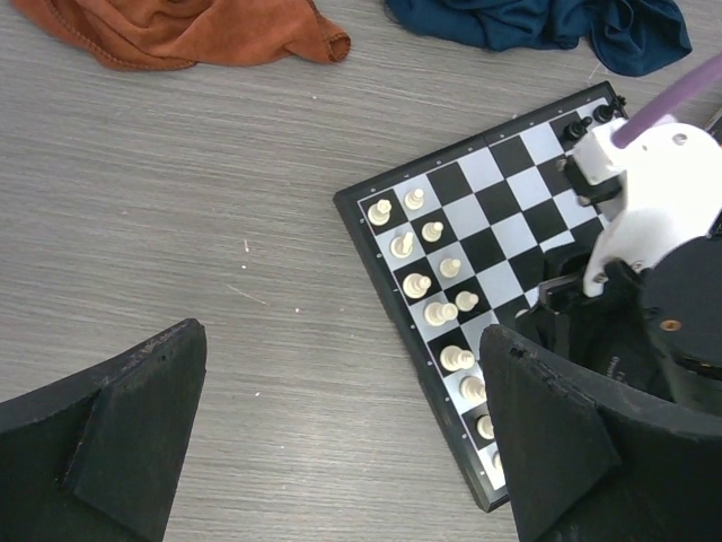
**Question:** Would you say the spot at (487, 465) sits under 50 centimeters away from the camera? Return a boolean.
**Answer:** True

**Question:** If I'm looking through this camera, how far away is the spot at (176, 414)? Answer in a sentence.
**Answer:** The camera is 12.2 centimeters from the spot at (176, 414).

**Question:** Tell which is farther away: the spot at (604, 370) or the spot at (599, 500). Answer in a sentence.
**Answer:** I'd go with the spot at (604, 370).

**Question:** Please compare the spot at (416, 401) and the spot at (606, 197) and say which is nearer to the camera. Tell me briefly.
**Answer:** the spot at (606, 197)

